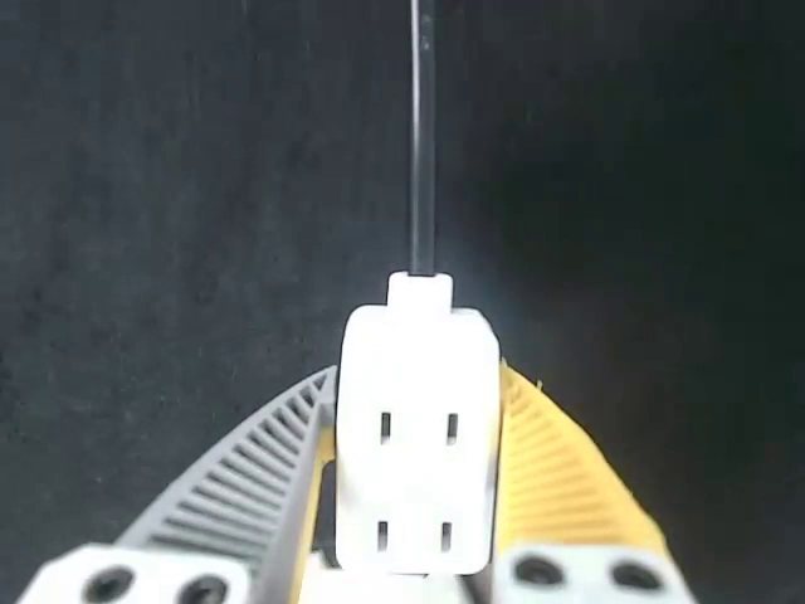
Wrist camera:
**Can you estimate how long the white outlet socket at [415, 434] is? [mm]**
63 mm, roughly.

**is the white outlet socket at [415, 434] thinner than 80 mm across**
yes

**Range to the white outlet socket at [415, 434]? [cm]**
11.6 cm, roughly.

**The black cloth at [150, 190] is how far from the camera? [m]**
Looks like 0.187 m.

